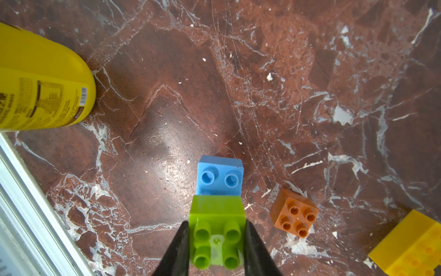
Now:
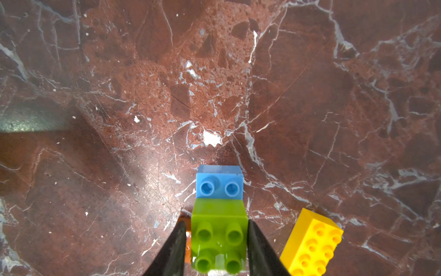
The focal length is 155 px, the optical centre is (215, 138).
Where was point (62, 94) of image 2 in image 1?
[198, 32]
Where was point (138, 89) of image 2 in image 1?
[281, 45]
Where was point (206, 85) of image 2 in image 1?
[356, 57]
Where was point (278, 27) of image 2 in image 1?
out of view
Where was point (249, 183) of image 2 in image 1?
[366, 171]
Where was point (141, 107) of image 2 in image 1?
[279, 65]
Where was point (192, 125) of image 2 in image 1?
[326, 97]
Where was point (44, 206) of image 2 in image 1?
[148, 144]
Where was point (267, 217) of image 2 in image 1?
[371, 210]
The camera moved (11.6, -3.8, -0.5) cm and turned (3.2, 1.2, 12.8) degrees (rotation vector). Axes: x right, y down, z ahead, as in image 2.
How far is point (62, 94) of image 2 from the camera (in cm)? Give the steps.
Same point in image 1: (198, 32)
Lens distortion: small, but non-square pixels can throw off triangulation
Depth by eye ≈ 15.6 cm
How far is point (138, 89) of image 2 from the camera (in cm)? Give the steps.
Same point in image 1: (281, 45)
Lens distortion: small, but non-square pixels can throw off triangulation
Depth by eye ≈ 15.4 cm
